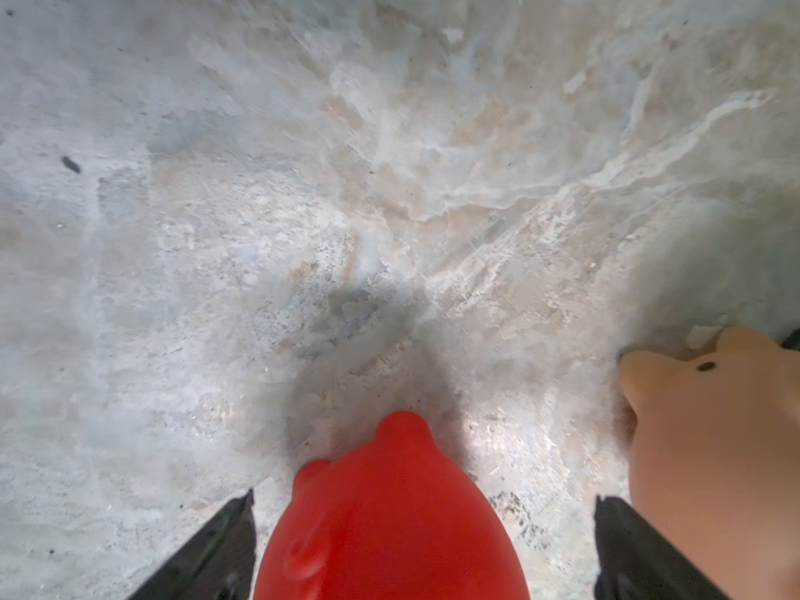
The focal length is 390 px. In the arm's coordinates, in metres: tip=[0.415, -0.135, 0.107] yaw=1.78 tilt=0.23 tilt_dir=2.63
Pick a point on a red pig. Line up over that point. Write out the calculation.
Red pig: pixel (391, 537)
Spot straight below the gripper: (392, 344)
Offset right in the image ~ -0.007 m
Offset up in the image ~ -0.036 m
Image right, in the arm's axes = (cos(yaw), sin(yaw)) = (cos(1.78), sin(1.78)) = (-0.208, 0.978)
Image up, in the arm's axes = (-sin(yaw), cos(yaw)) = (-0.978, -0.208)
Move = offset right * image right + offset up * image up = -0.007 * (-0.208, 0.978) + (-0.036) * (-0.978, -0.208) = (0.037, 0.001) m
Goal = tip + move = (0.415, -0.135) + (0.037, 0.001) = (0.452, -0.134) m
Length of the move = sqrt(0.037**2 + 0.001**2) = 0.037 m
Lined up before the move (within 0.02 m)? 0.037 >= 0.02, so no
